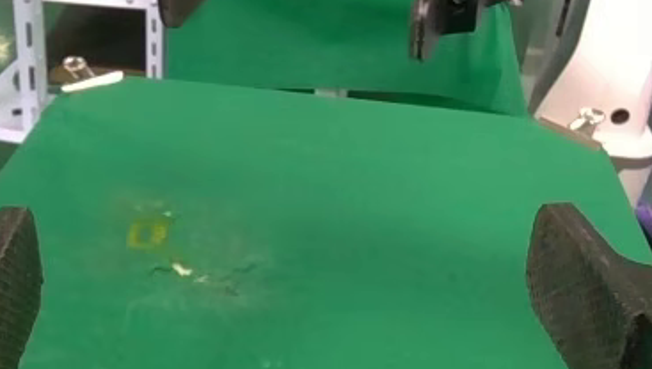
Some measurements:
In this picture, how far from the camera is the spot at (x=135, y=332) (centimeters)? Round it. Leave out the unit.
55
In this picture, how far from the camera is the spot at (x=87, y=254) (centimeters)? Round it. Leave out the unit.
61
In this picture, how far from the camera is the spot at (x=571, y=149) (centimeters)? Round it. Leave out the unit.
85
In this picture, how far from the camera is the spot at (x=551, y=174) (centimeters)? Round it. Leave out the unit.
80
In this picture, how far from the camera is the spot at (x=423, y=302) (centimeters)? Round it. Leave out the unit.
62
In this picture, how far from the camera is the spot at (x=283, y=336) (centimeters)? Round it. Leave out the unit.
56
